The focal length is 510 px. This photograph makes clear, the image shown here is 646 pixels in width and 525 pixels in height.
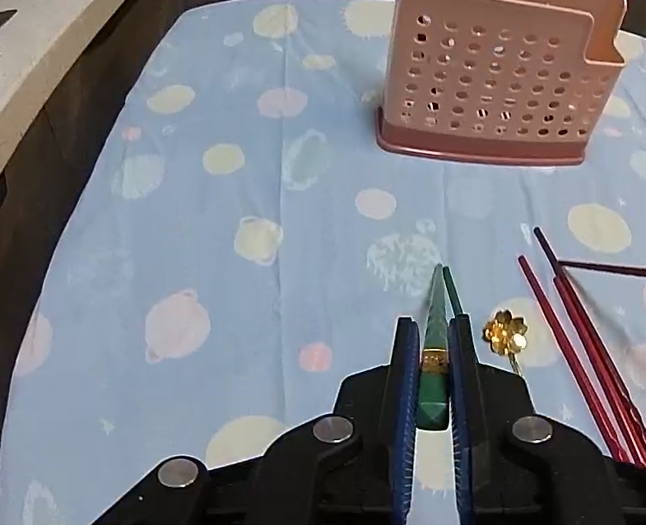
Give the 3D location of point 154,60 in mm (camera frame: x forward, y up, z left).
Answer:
(491, 206, 189)

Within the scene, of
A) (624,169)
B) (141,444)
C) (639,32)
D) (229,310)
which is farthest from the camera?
(639,32)

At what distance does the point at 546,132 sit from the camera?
37.2 cm

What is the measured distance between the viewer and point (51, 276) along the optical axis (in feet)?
1.060

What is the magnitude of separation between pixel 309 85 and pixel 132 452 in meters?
0.347

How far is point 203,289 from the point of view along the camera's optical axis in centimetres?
31.8

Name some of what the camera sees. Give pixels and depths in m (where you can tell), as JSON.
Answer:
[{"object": "gold flower-bowled spoon", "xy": [506, 330], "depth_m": 0.289}, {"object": "gold band", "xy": [434, 361]}, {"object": "pink perforated plastic utensil holder", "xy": [498, 77], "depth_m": 0.332}]

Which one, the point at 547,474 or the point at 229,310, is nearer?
the point at 547,474

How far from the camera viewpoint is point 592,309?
0.304 m

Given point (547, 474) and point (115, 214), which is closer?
point (547, 474)

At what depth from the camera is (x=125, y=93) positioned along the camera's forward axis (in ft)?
2.073

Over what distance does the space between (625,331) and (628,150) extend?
0.693 feet

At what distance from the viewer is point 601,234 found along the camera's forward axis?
344 mm

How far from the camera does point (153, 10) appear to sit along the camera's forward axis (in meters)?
0.680

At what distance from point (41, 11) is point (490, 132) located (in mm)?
505

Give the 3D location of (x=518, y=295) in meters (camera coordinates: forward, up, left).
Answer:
(0.314, -0.023, -0.126)

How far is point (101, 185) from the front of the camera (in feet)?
1.225

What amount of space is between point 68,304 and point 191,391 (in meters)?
0.109
